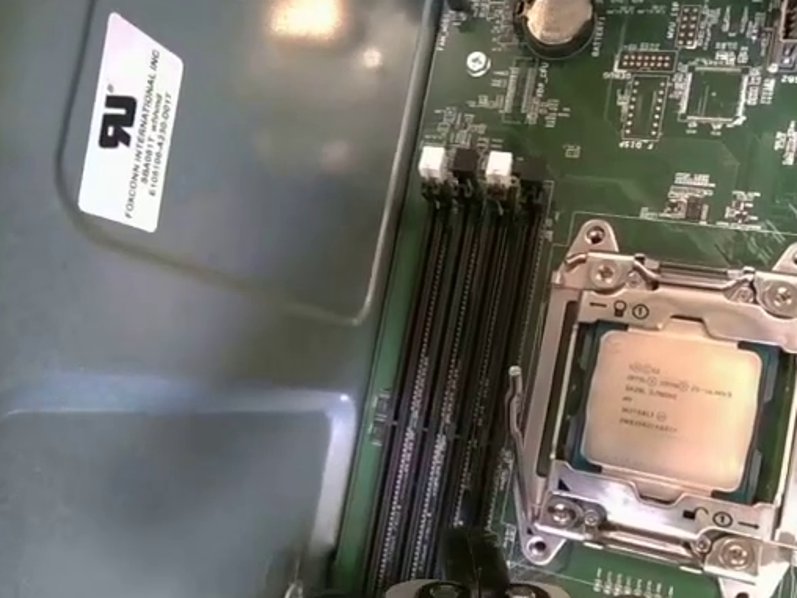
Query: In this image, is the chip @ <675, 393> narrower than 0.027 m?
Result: nope
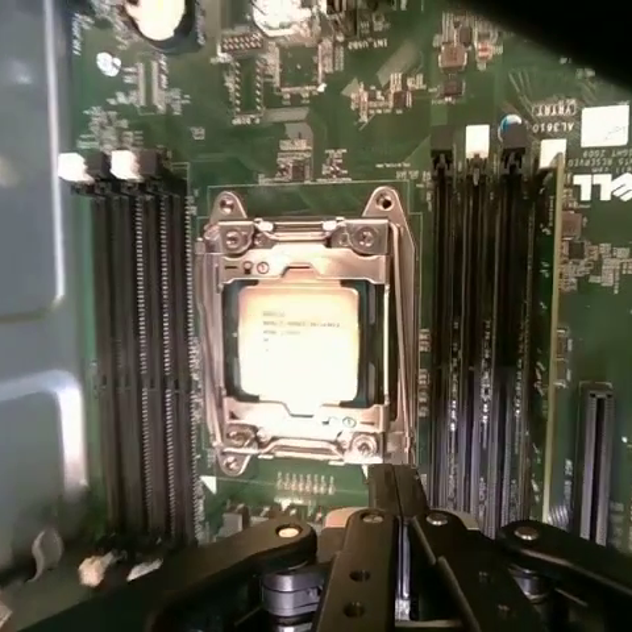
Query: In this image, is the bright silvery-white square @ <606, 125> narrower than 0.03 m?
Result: yep
